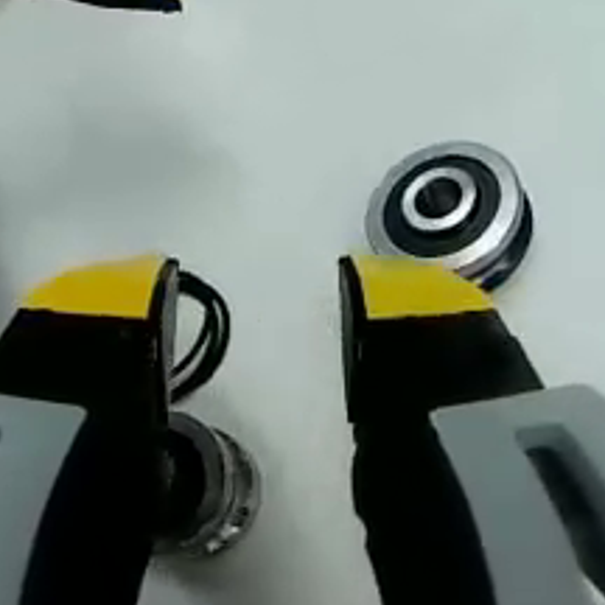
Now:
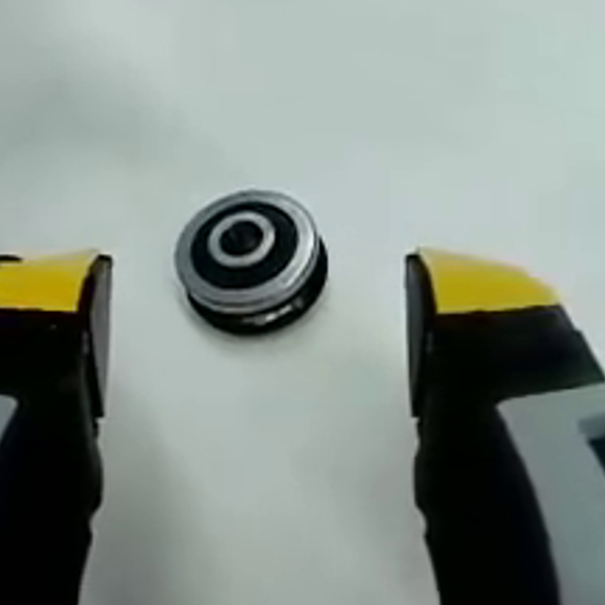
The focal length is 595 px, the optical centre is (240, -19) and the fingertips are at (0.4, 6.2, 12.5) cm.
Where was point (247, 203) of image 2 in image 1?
[440, 157]
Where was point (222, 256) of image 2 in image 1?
[419, 220]
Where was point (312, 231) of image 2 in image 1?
[514, 183]
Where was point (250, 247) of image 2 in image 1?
[449, 207]
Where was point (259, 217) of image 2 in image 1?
[455, 171]
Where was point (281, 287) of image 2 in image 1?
[486, 249]
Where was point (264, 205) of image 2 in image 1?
[460, 158]
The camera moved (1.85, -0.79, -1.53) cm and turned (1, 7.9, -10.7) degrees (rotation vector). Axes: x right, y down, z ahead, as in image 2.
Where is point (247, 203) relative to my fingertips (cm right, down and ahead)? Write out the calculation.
Match in image 1: (440, 157)
Lens distortion: too large to triangulate
Depth by eye ~ 16.9 cm
Right of the camera ~ 0.2 cm
Down from the camera ~ 6.6 cm
Offset = (right, down, depth) - fingertips = (0.2, 6.6, 16.9) - (0.4, 6.2, 12.5) = (-0.2, 0.4, 4.4) cm
Would closing now pinch that exact spot? no
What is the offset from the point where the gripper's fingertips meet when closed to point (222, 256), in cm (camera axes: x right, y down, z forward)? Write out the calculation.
Match in image 1: (419, 220)
Lens distortion: too large to triangulate
Depth by eye ~ 15.3 cm
Right of the camera ~ -0.5 cm
Down from the camera ~ 7.6 cm
Offset = (right, down, depth) - fingertips = (-0.5, 7.6, 15.3) - (0.4, 6.2, 12.5) = (-0.9, 1.4, 2.8) cm
Would closing now pinch that exact spot? no
